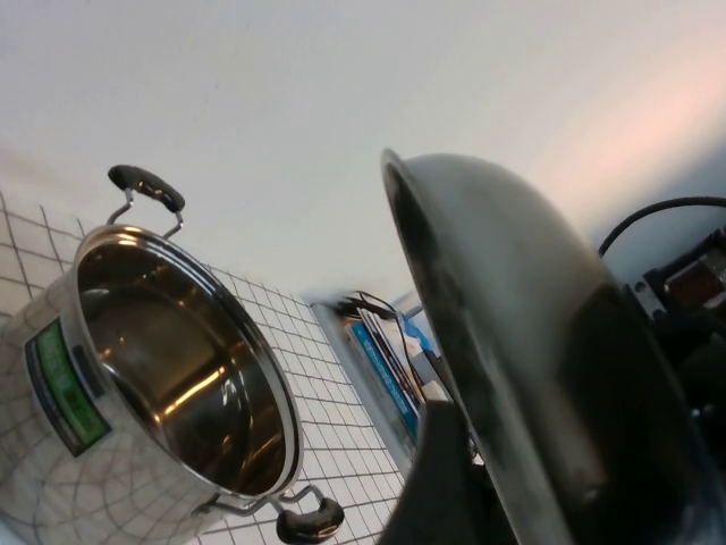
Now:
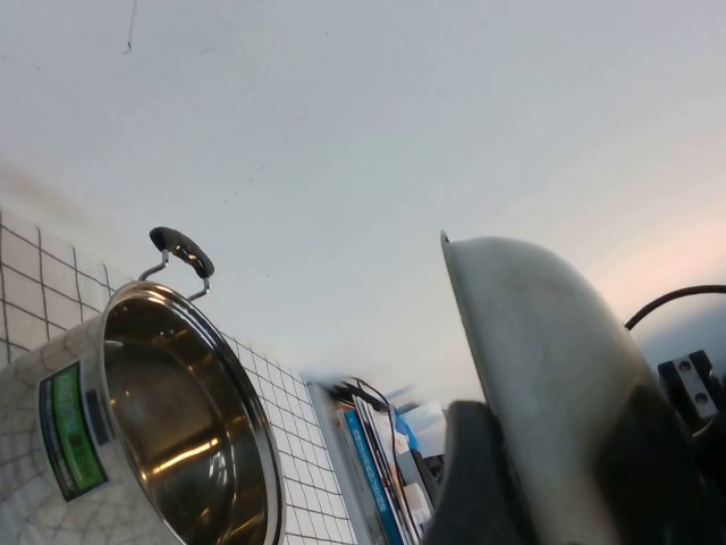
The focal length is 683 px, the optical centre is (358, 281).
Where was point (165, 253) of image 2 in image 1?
[128, 192]
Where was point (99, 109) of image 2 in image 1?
[29, 52]
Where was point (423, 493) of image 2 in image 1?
[442, 389]
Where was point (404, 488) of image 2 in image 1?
[422, 388]
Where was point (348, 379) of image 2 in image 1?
[351, 294]
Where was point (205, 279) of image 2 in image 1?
[177, 213]
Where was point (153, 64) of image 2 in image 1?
out of view
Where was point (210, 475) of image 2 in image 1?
[224, 403]
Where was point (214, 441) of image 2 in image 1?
[222, 369]
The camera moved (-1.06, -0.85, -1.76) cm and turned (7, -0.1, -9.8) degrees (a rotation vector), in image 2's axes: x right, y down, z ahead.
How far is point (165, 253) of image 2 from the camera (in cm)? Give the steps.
In image 1: (128, 192)
Lens distortion: small
Corrected for the turn = (128, 192) rotated by (-7, 0.1, 9.8) degrees = (143, 238)
Disparity in x = 143 - 165 = -22 px
Pixels from centre = 143 - 358 = -215 px
Depth = (focal length * move right - pixels from centre * move ahead) / disparity = (683 * (-1.06) - (-215) * (-1.76)) / (-22) = (-723.98 - 378.4) / (-22) = -1102.38 / (-22) = 50.1 cm
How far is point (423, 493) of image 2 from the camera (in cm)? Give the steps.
In image 1: (442, 389)
Lens distortion: small
Corrected for the turn = (442, 389) rotated by (-7, 0.1, 9.8) degrees = (418, 490)
Disparity in x = 418 - 423 = -5 px, too small to triangulate
Depth by eye ~ 131.0 cm
